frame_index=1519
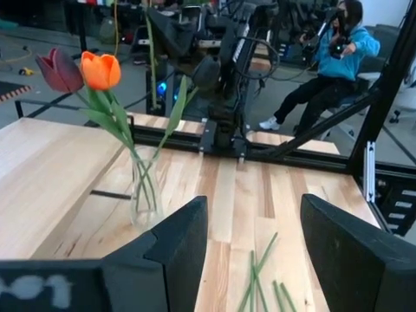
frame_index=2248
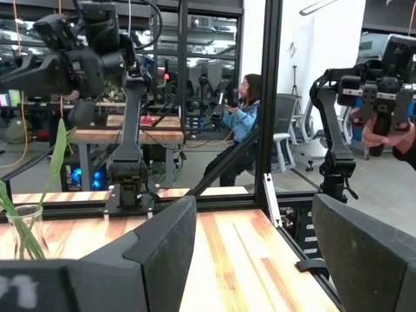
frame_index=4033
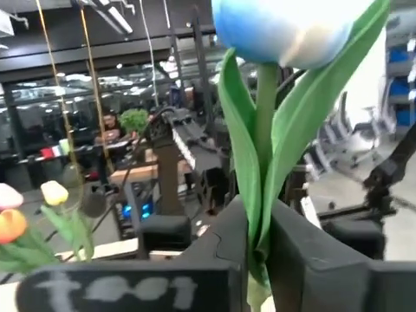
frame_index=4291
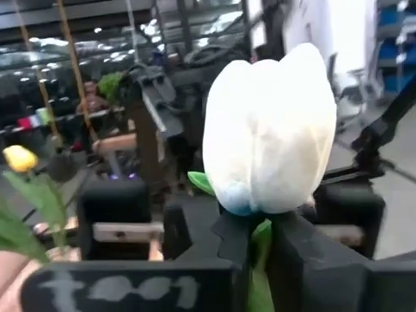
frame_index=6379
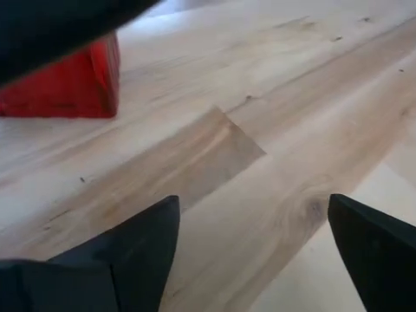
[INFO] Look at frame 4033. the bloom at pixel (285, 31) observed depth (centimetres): 7.3
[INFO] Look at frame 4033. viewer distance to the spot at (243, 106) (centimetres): 8.6
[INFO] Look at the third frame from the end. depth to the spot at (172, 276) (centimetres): 3.5
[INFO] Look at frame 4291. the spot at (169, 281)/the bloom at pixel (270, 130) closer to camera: spot at (169, 281)
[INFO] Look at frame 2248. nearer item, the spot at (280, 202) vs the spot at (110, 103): spot at (280, 202)
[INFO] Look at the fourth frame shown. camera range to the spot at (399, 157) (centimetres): 285.8
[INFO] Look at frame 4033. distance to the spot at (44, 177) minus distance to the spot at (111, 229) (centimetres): 135.0
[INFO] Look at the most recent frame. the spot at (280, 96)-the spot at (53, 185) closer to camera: spot at (53, 185)
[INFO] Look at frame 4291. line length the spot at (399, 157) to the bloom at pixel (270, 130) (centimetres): 345.4
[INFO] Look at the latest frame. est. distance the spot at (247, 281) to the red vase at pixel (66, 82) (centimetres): 11.1
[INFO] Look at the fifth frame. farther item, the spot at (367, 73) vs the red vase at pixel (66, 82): spot at (367, 73)
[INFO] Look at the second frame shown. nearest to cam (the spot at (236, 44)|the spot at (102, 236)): spot at (102, 236)
